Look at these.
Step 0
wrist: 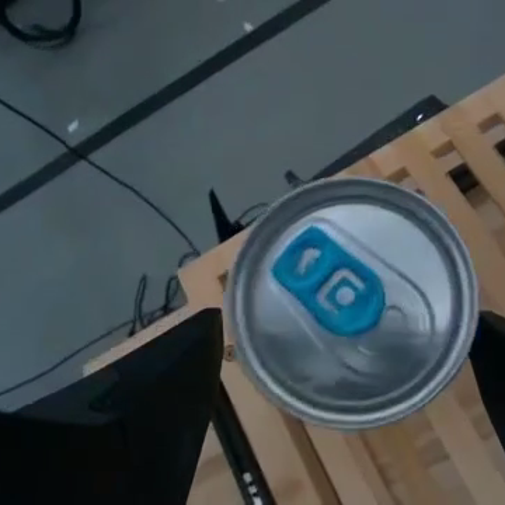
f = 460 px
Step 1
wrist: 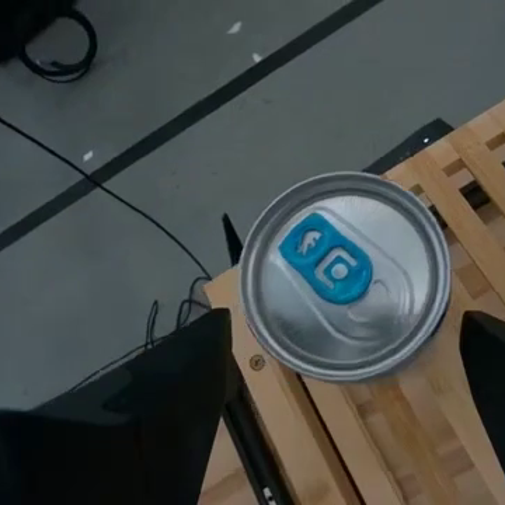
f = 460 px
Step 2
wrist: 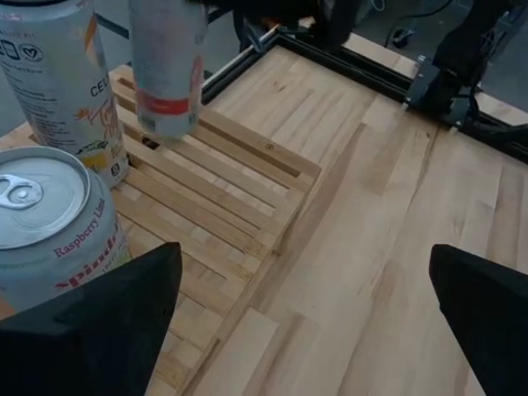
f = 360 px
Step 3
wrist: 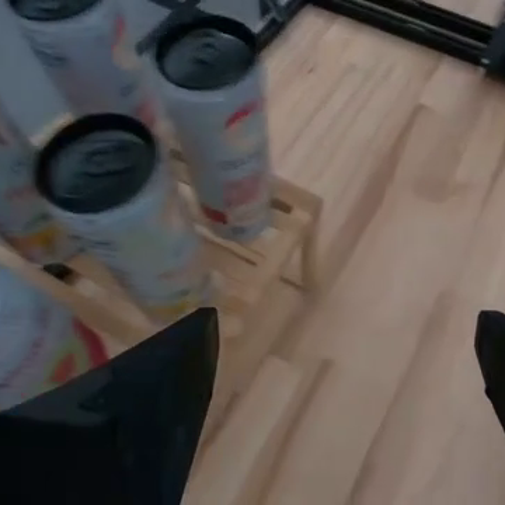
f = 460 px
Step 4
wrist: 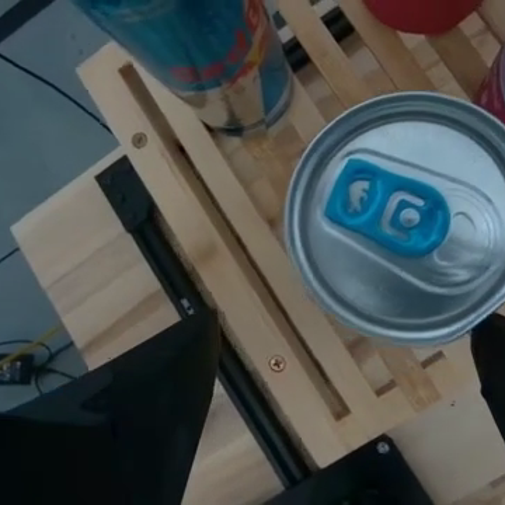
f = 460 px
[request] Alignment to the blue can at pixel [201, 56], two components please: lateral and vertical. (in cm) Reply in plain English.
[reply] Adjust 4.8 centimetres to the left and 6.6 centimetres up.
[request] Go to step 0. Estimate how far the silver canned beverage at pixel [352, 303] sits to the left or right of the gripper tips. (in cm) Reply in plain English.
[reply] Just about 0.3 centimetres to the left.
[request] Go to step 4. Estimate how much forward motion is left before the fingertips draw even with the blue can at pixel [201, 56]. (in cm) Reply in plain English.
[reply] Estimated 6.5 centimetres.
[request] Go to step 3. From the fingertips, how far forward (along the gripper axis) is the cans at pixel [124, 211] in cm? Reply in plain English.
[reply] It's 9.1 centimetres.
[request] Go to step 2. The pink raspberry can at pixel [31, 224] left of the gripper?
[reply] yes
